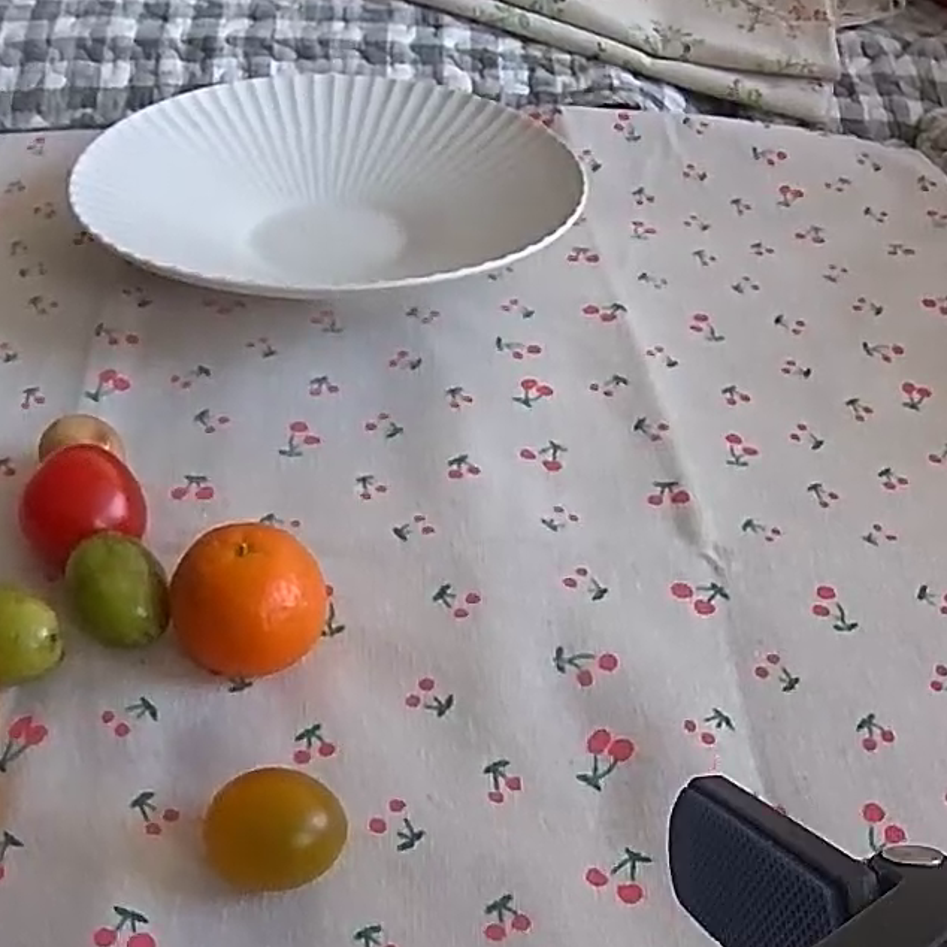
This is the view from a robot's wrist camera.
Q: Copying the photo's arrangement of the small orange fruit near (245,598) and the red tomato near (79,490) onto a shelf, which side would the small orange fruit near (245,598) occupy, right or left?
A: right
Q: To crop this photo so the red tomato near (79,490) is cut out but the small orange fruit near (245,598) stays in, which side should be trimmed: right or left?
A: left
